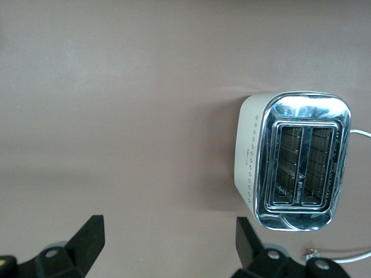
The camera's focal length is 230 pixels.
Counting only the direction the gripper points, the toaster at [296, 160] is ahead of the jaw tips by 21.7 centimeters.
To aim the arm at the toaster at [296, 160], jog it 19.9 centimeters to the right and 0.0 centimeters up.
